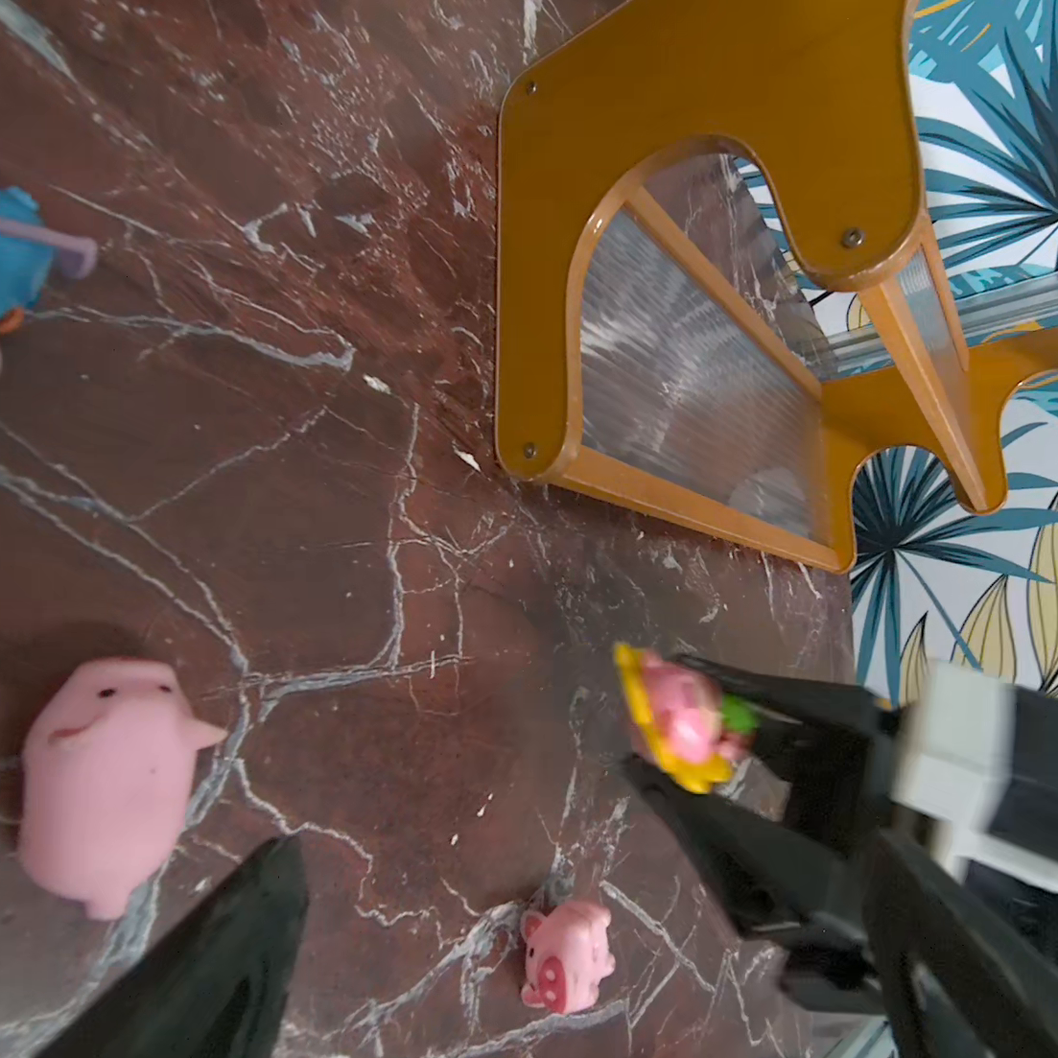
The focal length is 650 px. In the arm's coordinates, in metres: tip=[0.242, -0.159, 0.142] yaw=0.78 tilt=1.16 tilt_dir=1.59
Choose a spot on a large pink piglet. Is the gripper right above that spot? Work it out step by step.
Large pink piglet: at (102, 779)
Where the gripper would land: (192, 795)
Gap right in the image ~ -0.020 m
Gap up in the image ~ 0.006 m
Image right, in the arm's axes = (cos(yaw), sin(yaw)) = (cos(0.78), sin(0.78)) = (0.711, 0.703)
Image up, in the arm's axes = (-sin(yaw), cos(yaw)) = (-0.703, 0.711)
Move = gap right * image right + gap up * image up = -0.020 * (0.711, 0.703) + 0.006 * (-0.703, 0.711) = (-0.018, -0.010) m
Goal = tip + move = (0.242, -0.159) + (-0.018, -0.010) = (0.224, -0.169) m
Length of the move = sqrt((-0.018)**2 + (-0.010)**2) = 0.021 m
Lined up (within 0.02 m)? 0.021 >= 0.02, so no
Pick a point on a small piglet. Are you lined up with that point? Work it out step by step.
Small piglet: at (567, 956)
Where the gripper would land: (192, 795)
Gap right in the image ~ 0.141 m
Gap up in the image ~ -0.071 m
Image right, in the arm's axes = (cos(yaw), sin(yaw)) = (cos(0.78), sin(0.78)) = (0.711, 0.703)
Image up, in the arm's axes = (-sin(yaw), cos(yaw)) = (-0.703, 0.711)
Move = gap right * image right + gap up * image up = 0.141 * (0.711, 0.703) + (-0.071) * (-0.703, 0.711) = (0.150, 0.049) m
Goal = tip + move = (0.242, -0.159) + (0.150, 0.049) = (0.392, -0.110) m
Length of the move = sqrt(0.150**2 + 0.049**2) = 0.158 m
Lined up (within 0.02 m)? 0.158 >= 0.02, so no
